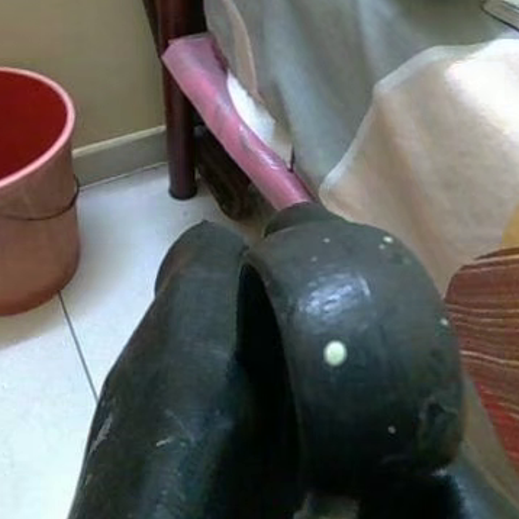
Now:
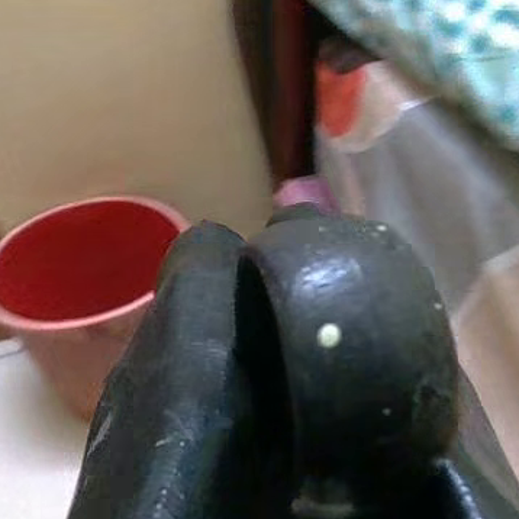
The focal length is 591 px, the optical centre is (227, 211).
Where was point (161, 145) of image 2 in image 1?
[31, 5]
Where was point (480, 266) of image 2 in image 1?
[373, 88]
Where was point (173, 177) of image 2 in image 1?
[48, 43]
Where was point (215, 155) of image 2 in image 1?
[93, 18]
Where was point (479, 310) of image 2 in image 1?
[371, 134]
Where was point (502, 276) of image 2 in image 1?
[393, 93]
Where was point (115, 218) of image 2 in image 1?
out of view
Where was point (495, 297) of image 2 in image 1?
[385, 121]
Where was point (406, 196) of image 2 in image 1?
[297, 32]
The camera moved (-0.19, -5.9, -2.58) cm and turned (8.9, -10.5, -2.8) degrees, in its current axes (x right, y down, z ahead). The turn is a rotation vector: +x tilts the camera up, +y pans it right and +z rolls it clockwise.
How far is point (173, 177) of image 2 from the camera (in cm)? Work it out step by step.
Same point in image 1: (48, 43)
Lens distortion: small
Without the rotation = (48, 43) rotated by (-8.9, 10.5, 2.8) degrees = (171, 138)
Disparity in y = 138 - 177 = -39 px
Pixels from centre = 138 - 211 = -73 px
Depth = (focal length * move down - pixels from centre * move ahead) / disparity = (591 * (-5.9) - (-73) * (-2.58)) / (-39) = (-3486.9 - 188.34) / (-39) = -3675.24 / (-39) = 94.2 cm
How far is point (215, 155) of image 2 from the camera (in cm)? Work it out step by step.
Same point in image 1: (93, 18)
Lens distortion: small
Without the rotation = (93, 18) rotated by (-8.9, 10.5, 2.8) degrees = (213, 115)
Disparity in y = 115 - 155 = -40 px
Pixels from centre = 115 - 211 = -96 px
Depth = (focal length * move down - pixels from centre * move ahead) / disparity = (591 * (-5.9) - (-96) * (-2.58)) / (-40) = (-3486.9 - 247.68) / (-40) = -3734.58 / (-40) = 93.4 cm
